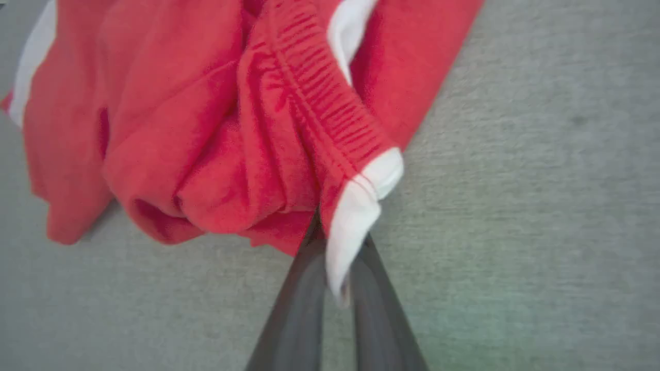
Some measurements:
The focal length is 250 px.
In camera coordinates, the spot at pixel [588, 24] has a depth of 3.4 in.
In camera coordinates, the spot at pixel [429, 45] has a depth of 3.5 in.
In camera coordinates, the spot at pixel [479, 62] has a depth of 3.7 in.
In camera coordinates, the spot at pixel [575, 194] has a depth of 3.2 in.
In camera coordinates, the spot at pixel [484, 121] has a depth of 3.6 in.
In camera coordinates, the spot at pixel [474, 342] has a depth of 3.4 in.
